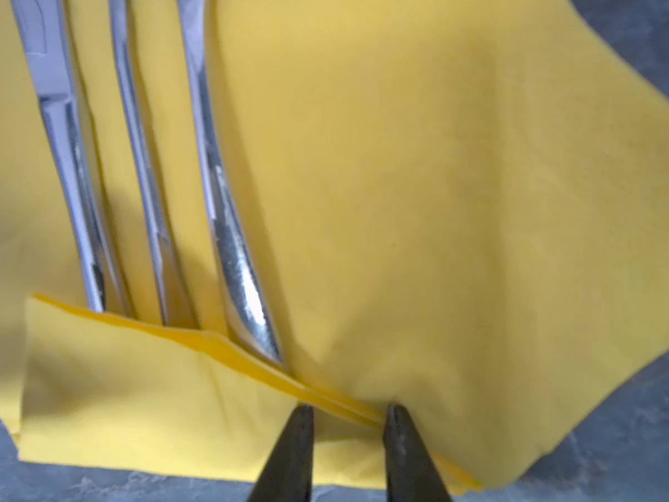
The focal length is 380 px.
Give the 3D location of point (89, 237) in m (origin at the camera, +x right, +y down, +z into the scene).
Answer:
(-0.065, -0.004, 0.104)

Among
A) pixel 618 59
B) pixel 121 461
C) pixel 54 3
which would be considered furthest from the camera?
pixel 121 461

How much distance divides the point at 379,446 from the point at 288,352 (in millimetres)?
31

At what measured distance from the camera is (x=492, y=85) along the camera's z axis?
69 millimetres

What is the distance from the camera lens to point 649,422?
84mm

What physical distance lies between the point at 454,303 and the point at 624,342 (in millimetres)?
35

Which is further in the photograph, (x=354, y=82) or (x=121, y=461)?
(x=121, y=461)

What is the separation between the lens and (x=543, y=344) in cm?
8.1

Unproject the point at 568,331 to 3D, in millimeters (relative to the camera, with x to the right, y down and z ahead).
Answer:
(49, 16, 79)

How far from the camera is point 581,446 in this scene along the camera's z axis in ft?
0.294

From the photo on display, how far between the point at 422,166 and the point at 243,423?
0.249 feet

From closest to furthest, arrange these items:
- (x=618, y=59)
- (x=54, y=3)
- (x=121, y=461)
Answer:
(x=618, y=59)
(x=54, y=3)
(x=121, y=461)

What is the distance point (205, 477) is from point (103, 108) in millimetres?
105

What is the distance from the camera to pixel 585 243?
7.3 cm

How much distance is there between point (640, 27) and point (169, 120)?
0.321 feet

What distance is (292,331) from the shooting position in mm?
96

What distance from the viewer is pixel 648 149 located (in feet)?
0.217

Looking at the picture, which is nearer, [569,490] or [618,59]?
[618,59]

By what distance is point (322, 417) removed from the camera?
9.7 centimetres

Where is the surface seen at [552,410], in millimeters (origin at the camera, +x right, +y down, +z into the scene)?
(49, 33, 86)

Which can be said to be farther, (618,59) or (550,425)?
(550,425)

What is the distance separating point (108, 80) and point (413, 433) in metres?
0.105

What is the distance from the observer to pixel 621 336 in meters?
0.078
